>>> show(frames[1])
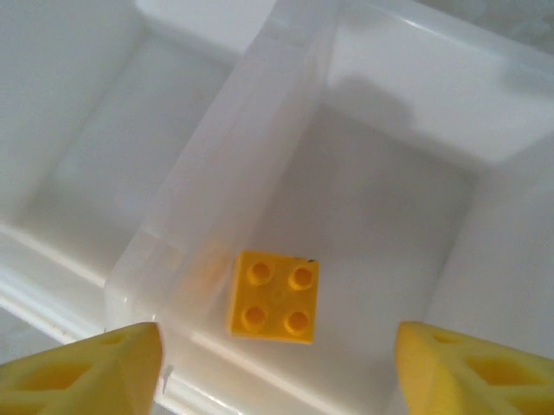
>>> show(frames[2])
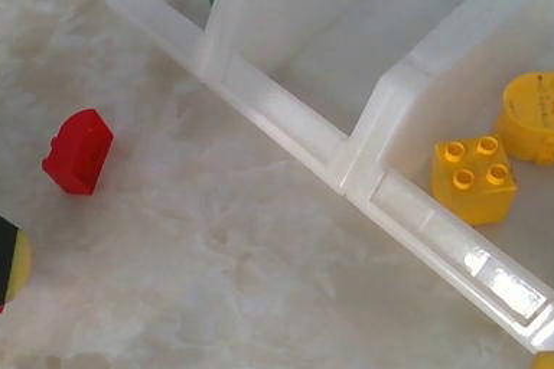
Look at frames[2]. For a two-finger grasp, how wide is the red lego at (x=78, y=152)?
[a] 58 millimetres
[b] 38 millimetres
b
